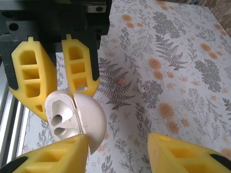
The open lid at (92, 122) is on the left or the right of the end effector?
left
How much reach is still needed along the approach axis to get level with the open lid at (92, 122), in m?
0.006
